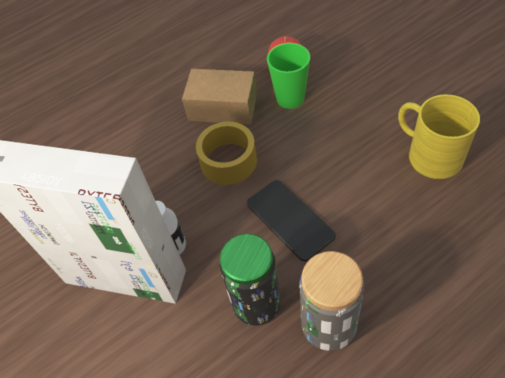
What's the camera's distance to the point at column 394, row 366? Answer in a sentence.
Answer:
The camera is separated from the point at column 394, row 366 by 70.0 centimeters.
What depth does the camera see the jar at column 251, row 279 at? Answer in a sentence.
Answer:
The jar at column 251, row 279 appears at a camera distance of 62.6 centimeters.
Does the camera see the point at column 192, row 114 from a shorter distance than the phone at column 291, row 220? Yes or no?
Answer:
no
